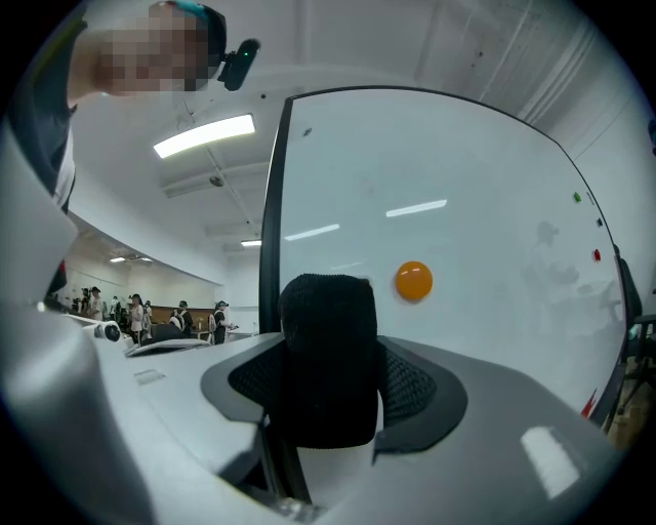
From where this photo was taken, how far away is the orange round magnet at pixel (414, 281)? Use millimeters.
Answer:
115 mm
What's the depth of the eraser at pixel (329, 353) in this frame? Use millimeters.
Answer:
92 mm
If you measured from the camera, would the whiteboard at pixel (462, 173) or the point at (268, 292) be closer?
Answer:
the point at (268, 292)
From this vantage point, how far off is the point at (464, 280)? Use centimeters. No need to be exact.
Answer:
11 cm
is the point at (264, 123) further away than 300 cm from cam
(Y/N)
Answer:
N
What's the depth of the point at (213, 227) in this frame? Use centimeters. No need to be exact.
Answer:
340 cm
